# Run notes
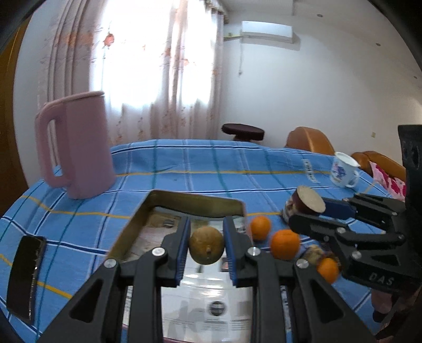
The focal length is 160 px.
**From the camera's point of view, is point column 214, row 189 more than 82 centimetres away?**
no

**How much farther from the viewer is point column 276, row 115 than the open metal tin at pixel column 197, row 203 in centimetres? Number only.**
196.7

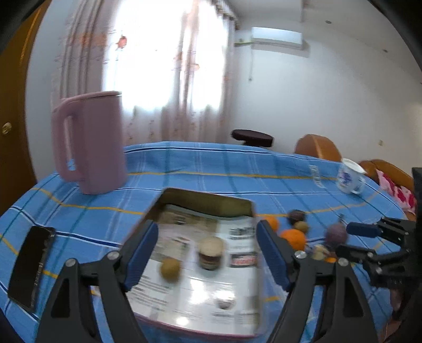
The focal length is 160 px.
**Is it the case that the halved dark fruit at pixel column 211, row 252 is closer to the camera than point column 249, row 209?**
yes

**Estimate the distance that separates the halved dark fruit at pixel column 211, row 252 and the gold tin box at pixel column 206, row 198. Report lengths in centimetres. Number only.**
10.3

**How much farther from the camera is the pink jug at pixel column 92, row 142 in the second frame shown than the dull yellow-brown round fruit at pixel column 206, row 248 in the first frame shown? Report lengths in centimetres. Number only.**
15.7

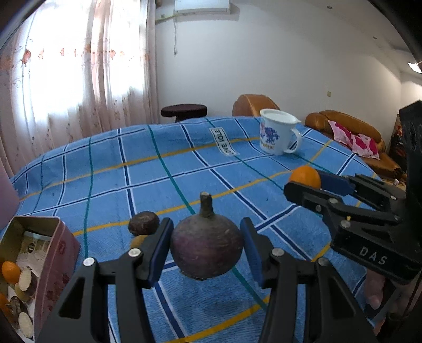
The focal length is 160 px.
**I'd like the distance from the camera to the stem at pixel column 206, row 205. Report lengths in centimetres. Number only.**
10.0

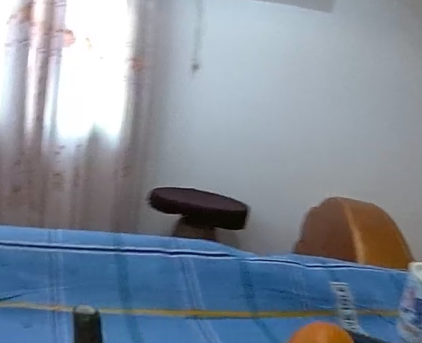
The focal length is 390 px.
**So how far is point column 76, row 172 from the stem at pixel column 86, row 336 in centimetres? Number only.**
186.1

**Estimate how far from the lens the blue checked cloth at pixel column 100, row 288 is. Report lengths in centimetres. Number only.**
38.5

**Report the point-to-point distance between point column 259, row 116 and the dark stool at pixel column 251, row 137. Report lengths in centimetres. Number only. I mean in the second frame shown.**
62.3

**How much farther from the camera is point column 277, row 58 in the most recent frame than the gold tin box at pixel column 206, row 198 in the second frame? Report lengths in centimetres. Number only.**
234.6

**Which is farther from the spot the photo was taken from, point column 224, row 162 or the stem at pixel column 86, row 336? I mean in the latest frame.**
point column 224, row 162

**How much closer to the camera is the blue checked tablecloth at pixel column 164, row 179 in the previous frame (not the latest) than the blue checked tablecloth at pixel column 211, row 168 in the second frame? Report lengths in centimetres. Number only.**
14.6

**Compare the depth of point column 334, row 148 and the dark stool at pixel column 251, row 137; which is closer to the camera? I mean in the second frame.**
point column 334, row 148

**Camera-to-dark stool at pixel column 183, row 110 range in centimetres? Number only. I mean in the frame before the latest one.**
186.1

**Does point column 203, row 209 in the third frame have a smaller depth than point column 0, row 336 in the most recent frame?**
yes

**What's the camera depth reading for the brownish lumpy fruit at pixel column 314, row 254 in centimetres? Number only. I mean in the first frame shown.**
16.4

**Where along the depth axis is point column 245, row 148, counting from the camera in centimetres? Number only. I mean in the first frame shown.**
44.8

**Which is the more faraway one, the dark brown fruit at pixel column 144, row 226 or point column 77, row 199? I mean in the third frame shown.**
point column 77, row 199

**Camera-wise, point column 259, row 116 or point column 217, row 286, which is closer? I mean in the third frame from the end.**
point column 217, row 286

